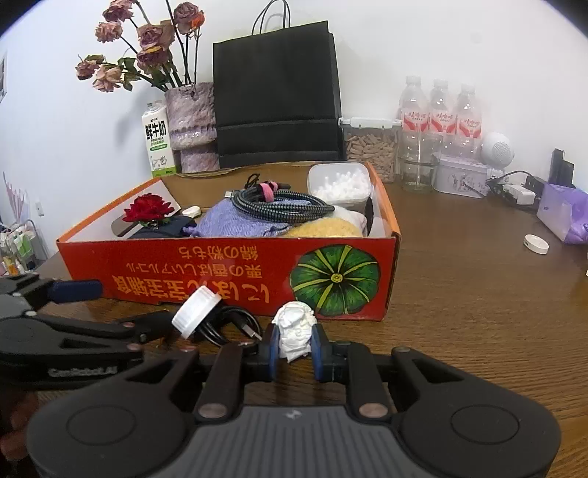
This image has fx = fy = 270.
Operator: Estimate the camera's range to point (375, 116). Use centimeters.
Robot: The z-distance from the camera to point (375, 116) is 52.3 cm.
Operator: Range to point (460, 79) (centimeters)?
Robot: In camera coordinates, point (460, 79) has a depth of 41.2 cm.
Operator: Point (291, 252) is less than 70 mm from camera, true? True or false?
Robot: False.
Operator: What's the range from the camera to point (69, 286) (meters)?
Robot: Seen from the camera, point (69, 286) lies at a depth of 0.173 m.
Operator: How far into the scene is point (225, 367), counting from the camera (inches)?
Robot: The z-distance from the camera to point (225, 367) is 3.0 in.
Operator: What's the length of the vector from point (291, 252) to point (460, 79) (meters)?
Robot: Going straight from point (291, 252) to point (460, 79) covers 0.593 m.
